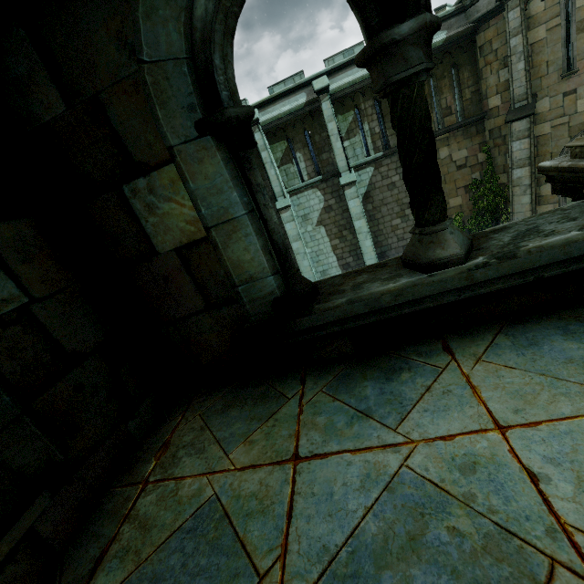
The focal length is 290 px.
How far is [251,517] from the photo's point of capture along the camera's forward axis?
3.92ft

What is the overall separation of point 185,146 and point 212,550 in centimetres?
182

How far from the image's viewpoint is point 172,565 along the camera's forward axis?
1.14 meters

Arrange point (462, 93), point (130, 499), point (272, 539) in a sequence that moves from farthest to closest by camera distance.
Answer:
1. point (462, 93)
2. point (130, 499)
3. point (272, 539)

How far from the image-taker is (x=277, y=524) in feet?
3.72

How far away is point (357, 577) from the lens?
910 millimetres

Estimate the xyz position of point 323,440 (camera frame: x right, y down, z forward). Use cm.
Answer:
(15, 71, 141)

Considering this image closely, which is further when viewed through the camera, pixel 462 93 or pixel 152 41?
pixel 462 93

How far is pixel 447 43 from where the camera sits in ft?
43.0

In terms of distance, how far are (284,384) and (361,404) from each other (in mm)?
560

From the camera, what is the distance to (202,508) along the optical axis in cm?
131

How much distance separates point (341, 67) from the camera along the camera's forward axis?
13.9 metres

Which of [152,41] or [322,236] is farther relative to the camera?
[322,236]

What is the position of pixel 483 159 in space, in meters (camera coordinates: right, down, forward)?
(9.68, -6.72, 14.78)

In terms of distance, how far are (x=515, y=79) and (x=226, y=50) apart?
1656 cm

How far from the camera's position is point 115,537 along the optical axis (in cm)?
134

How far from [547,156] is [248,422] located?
1739cm

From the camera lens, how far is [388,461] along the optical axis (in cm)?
120

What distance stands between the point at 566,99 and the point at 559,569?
684 inches

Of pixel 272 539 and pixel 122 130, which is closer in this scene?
pixel 272 539

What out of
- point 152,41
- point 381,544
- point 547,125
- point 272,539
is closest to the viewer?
point 381,544

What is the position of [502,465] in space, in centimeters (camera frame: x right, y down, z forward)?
(75, 62, 104)

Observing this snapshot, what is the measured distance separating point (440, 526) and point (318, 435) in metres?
0.60
